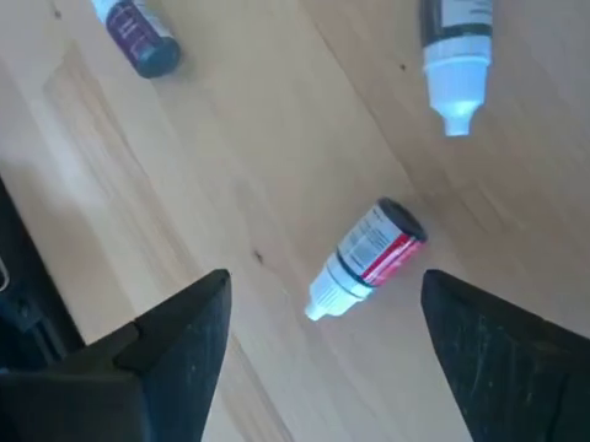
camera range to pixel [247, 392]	0.169m.
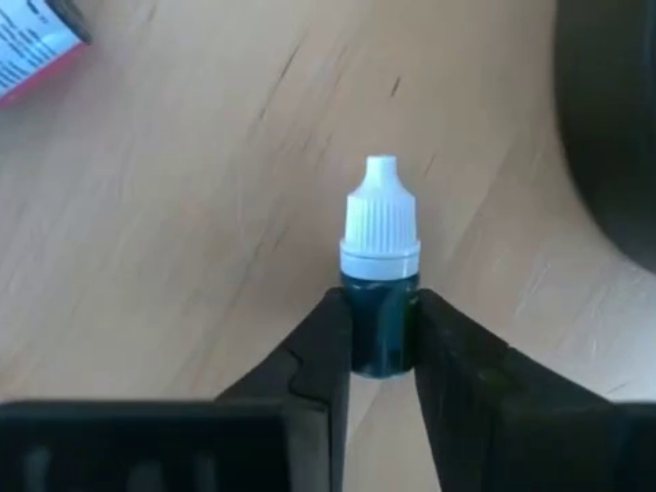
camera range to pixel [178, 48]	0.088m.
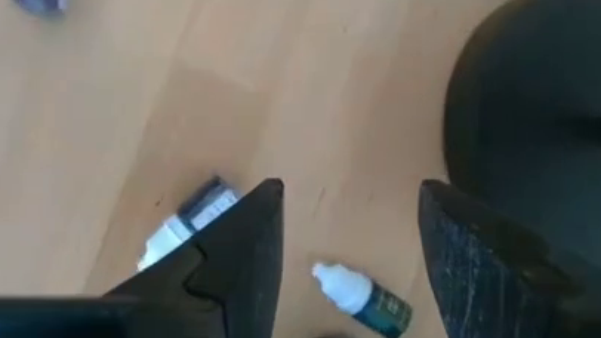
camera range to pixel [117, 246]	0.200m.
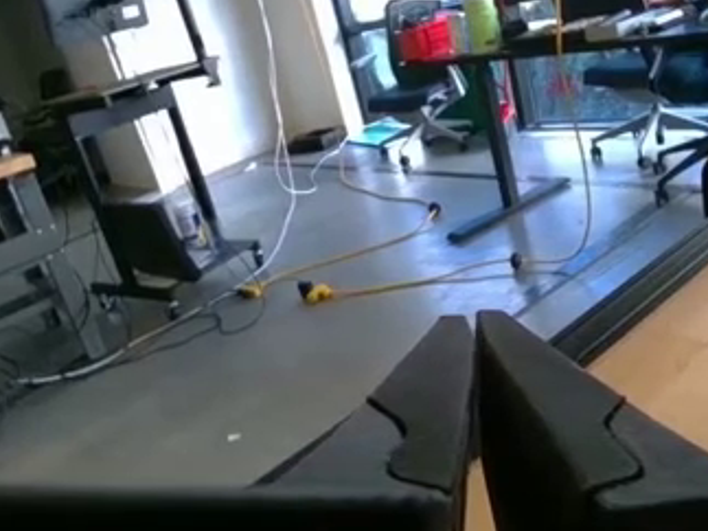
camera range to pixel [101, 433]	2.320m.
